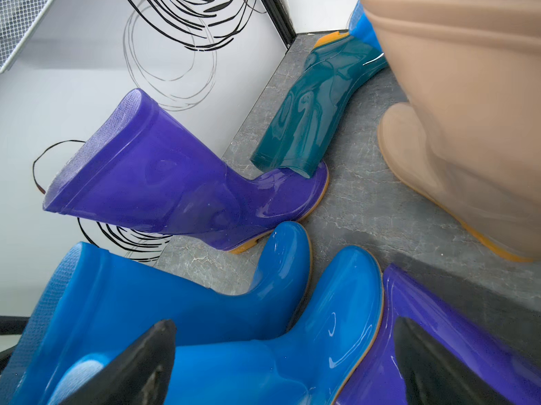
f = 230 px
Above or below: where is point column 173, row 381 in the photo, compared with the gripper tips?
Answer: Below.
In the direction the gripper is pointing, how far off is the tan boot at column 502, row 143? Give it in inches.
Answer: 2.5 in.
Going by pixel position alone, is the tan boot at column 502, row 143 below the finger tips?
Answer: No.
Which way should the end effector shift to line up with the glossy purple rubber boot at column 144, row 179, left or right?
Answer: Left.
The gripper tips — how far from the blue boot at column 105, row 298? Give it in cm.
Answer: 13.4 cm.
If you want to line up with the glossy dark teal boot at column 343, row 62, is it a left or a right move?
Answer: Right.
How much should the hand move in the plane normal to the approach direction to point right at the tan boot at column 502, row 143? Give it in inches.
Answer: Right: 4.6 in, then up: 2.3 in.
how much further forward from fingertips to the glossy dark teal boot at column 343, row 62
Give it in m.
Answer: 0.382 m.
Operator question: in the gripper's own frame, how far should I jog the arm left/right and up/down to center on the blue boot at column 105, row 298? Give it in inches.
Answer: Left: 4.8 in, then down: 1.4 in.
